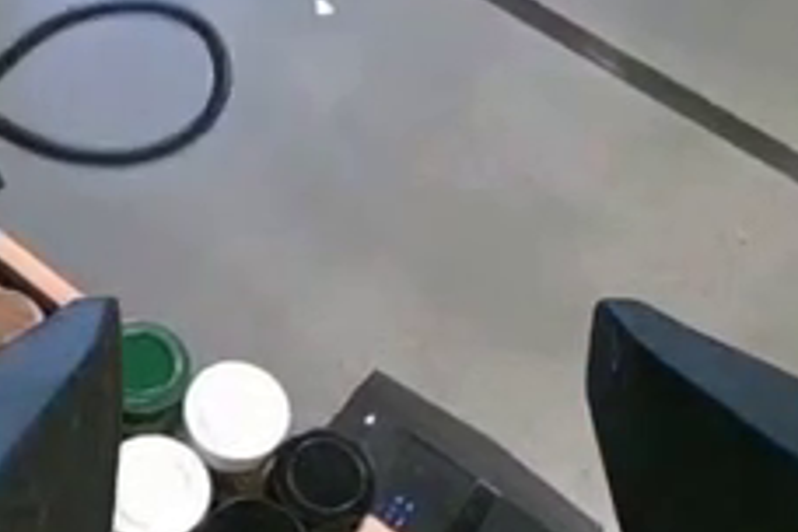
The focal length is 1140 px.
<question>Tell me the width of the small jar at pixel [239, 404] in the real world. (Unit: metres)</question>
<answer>0.042</answer>
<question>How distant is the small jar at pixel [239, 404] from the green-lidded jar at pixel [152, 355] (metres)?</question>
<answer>0.043</answer>
